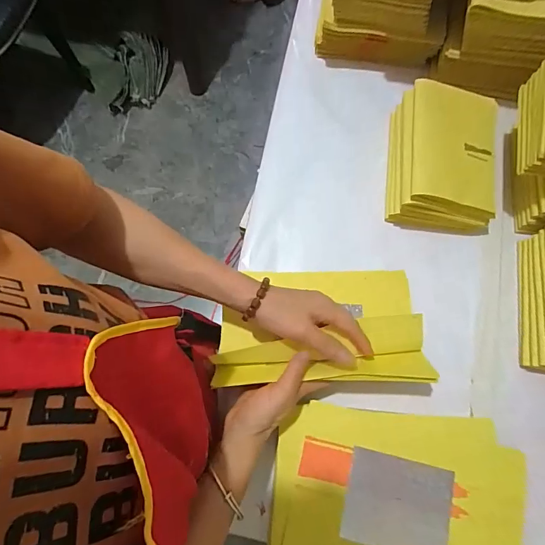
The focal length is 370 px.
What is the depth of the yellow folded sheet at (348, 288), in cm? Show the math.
Opposite edges: (211, 382), (438, 376)
Real size ≈ 25.4 cm
Apparent size = √((438 − 211)² + (382 − 376)²) = 227 px
Distance = focal length × real size ÷ apparent size = 370 × 25.4 ÷ 227 = 41.4 cm
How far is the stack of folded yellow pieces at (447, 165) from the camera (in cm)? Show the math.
Opposite edges: (439, 82), (439, 231)
Real size ≈ 18.9 cm
Apparent size = 231 − 82 = 149 px
Distance = focal length × real size ÷ apparent size = 370 × 18.9 ÷ 149 = 46.9 cm
